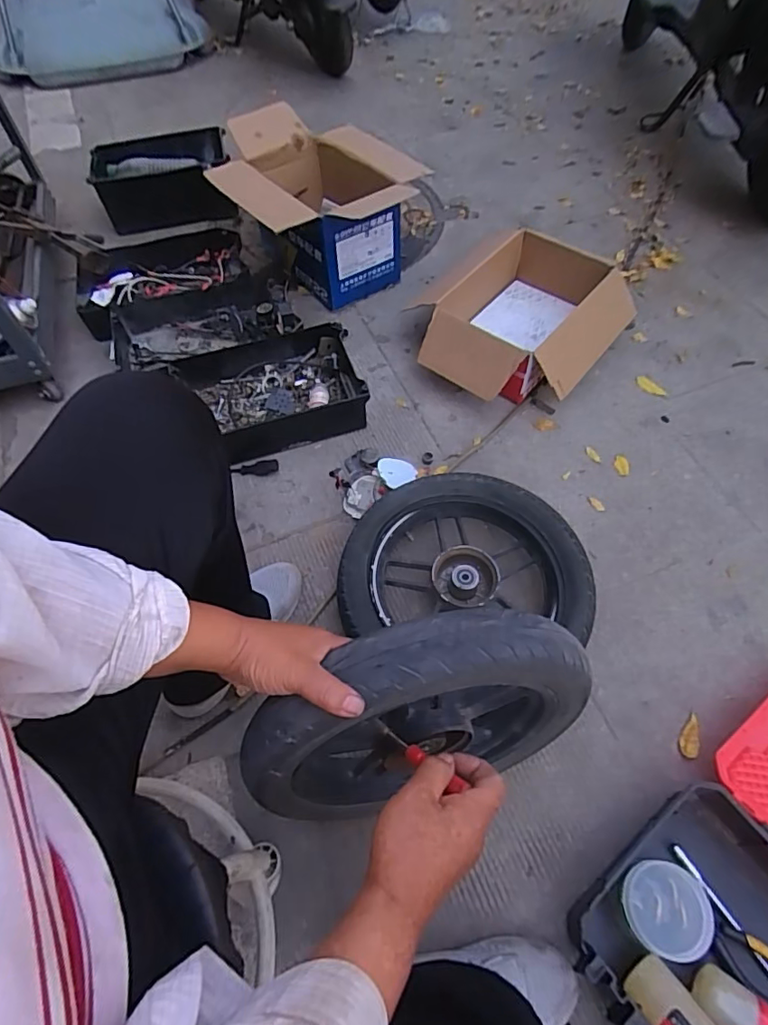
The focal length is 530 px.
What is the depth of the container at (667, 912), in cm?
57.7
